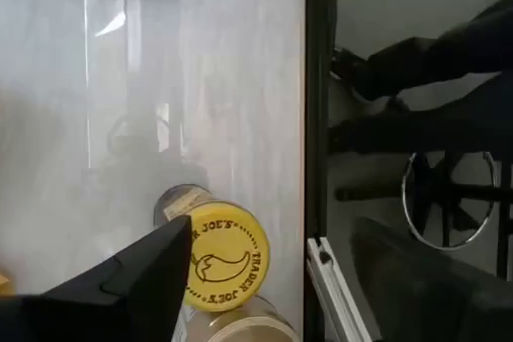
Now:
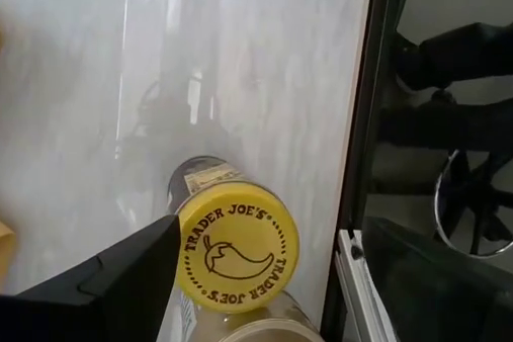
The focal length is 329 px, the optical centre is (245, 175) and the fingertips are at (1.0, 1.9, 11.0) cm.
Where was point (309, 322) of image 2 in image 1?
[282, 318]
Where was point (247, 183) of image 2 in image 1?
[221, 203]
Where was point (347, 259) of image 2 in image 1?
[317, 264]
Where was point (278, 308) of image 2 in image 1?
[257, 307]
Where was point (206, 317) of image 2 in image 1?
[198, 321]
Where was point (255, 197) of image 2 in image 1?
[230, 213]
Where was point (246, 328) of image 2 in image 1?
[231, 326]
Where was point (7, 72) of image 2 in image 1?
out of view
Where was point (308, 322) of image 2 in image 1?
[282, 318]
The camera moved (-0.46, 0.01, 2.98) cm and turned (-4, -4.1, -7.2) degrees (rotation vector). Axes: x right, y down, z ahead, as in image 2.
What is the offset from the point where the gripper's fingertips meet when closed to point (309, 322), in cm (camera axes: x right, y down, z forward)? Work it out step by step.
In image 1: (282, 318)
Lens distortion: small
With the camera's turn undone = (282, 318) rotated by (4, 4.1, 7.2) degrees = (288, 297)
Parallax in y = 297 - 322 = -25 px
Pixels from centre = 297 - 175 = 122 px
Depth = (focal length · move down - pixels from centre · move ahead) / parallax = (329 · 0.01 - 122 · 2.98) / (-25) = (3.29 - 363.56) / (-25) = -360.27 / (-25) = 14.4 cm
Right of the camera = (x - centre x) · depth / focal length = (309 - 245) · 14.4 / 329 = 2.8 cm
Down from the camera = (y - centre y) · depth / focal length = (322 - 175) · 14.4 / 329 = 6.4 cm
From the fingertips = (right, down, depth) - fingertips = (2.8, 6.4, 14.4) - (1.0, 1.9, 11.0) = (1.8, 4.5, 3.4) cm
Between the fingers? no
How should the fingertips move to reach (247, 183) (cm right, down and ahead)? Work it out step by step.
In image 1: (221, 203)
Lens distortion: small
With the camera's turn undone = (221, 203) rotated by (4, 4.1, 7.2) degrees = (243, 178)
Parallax in y = 178 - 183 = -5 px, too small to triangulate
Estimated depth ≈ 11.7 cm
Right of the camera = (x - centre x) · depth / focal length = (247 - 245) · 11.7 / 329 = 0.1 cm
Down from the camera = (y - centre y) · depth / focal length = (183 - 175) · 11.7 / 329 = 0.3 cm
From the fingertips = (right, down, depth) - fingertips = (0.1, 0.3, 11.7) - (1.0, 1.9, 11.0) = (-0.9, -1.6, 0.7) cm
Between the fingers? maybe
